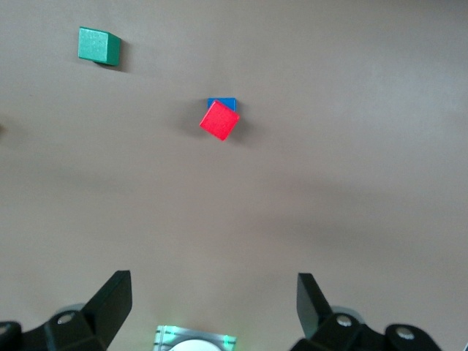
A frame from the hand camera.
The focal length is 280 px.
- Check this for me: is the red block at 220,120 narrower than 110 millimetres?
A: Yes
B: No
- A
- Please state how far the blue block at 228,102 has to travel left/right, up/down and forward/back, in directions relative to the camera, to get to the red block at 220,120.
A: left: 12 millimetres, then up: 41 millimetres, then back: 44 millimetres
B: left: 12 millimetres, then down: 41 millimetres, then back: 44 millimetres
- B
